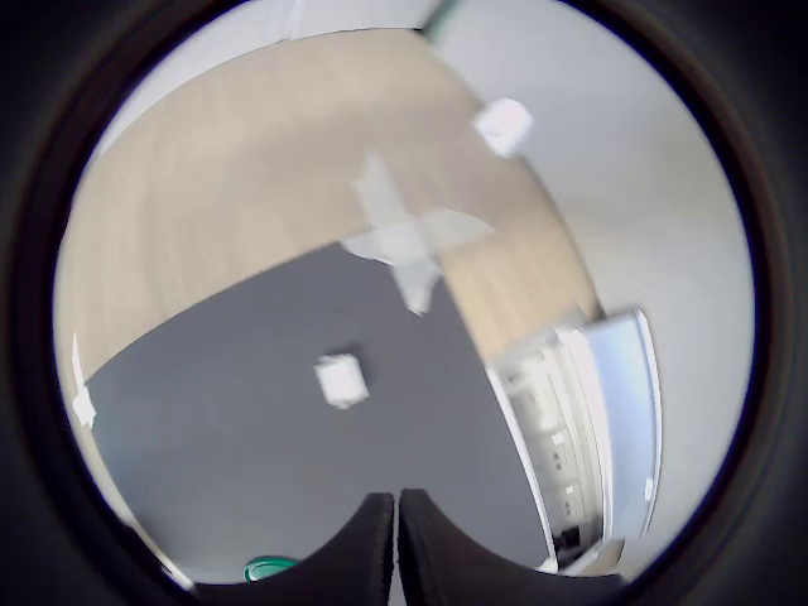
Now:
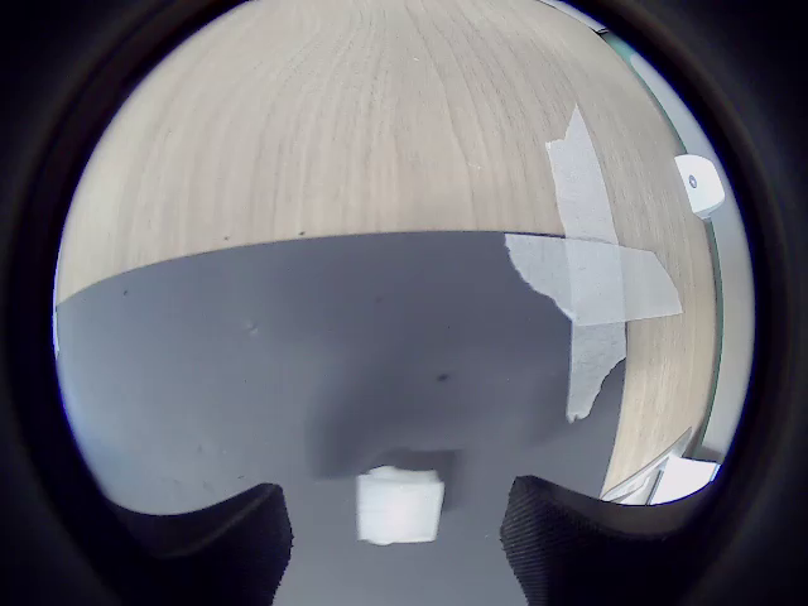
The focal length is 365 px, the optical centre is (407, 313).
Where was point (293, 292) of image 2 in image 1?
[263, 297]
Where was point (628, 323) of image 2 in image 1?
[435, 255]
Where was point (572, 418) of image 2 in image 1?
[419, 313]
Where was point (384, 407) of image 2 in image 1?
[315, 331]
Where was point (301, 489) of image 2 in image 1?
[293, 391]
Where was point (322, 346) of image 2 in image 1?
[282, 314]
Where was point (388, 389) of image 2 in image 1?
[314, 323]
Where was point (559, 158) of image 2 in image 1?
[365, 189]
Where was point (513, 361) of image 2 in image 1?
[366, 293]
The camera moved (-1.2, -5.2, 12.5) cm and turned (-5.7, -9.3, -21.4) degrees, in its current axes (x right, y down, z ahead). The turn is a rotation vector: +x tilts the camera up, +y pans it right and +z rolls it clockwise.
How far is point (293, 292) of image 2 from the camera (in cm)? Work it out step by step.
Match in image 1: (263, 297)
Lens distortion: too large to triangulate
Depth by eye ≈ 9.7 cm
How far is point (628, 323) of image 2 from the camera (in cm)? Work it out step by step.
Match in image 1: (435, 255)
Lens distortion: too large to triangulate
Depth by eye ≈ 11.5 cm
